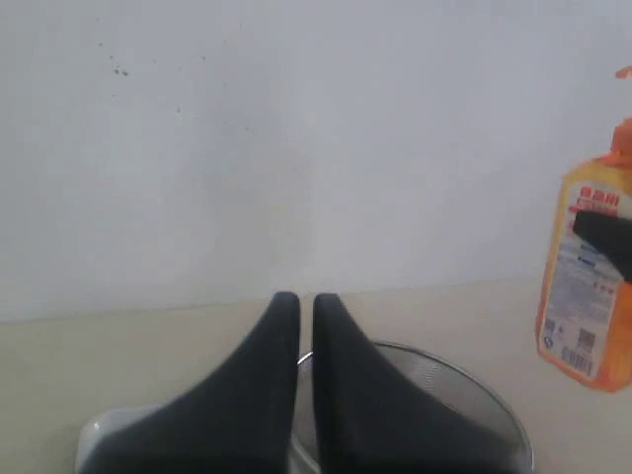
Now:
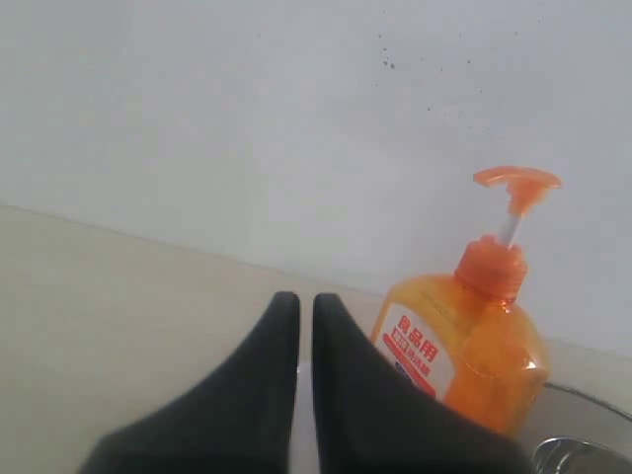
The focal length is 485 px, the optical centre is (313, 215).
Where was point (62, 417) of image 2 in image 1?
out of view
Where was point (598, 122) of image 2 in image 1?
[332, 98]
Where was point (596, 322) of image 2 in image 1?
[378, 268]
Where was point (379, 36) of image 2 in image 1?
[99, 43]
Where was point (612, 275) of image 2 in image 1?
[379, 225]
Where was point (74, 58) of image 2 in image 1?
out of view
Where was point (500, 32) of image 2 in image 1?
[222, 26]
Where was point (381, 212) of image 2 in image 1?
[160, 223]
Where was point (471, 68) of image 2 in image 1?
[206, 65]
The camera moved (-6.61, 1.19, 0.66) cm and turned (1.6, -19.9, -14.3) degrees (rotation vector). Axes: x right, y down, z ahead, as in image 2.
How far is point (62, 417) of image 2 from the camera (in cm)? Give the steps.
In image 1: out of view, so can't triangulate
Depth by eye: about 40.0 cm
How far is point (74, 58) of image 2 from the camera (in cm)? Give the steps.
In image 1: out of view, so can't triangulate
Depth by eye: about 62.1 cm
